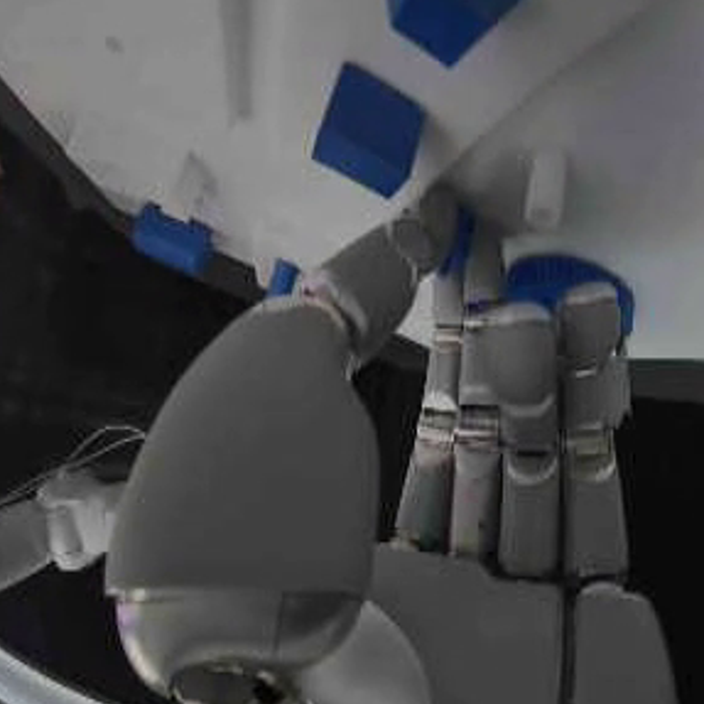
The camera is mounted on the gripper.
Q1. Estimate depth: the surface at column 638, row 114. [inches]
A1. About 1.9 inches

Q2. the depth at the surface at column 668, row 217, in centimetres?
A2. About 6.4 centimetres

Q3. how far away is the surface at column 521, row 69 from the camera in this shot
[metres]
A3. About 0.047 metres

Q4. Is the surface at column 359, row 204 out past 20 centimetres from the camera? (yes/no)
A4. No

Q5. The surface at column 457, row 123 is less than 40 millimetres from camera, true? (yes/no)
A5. No

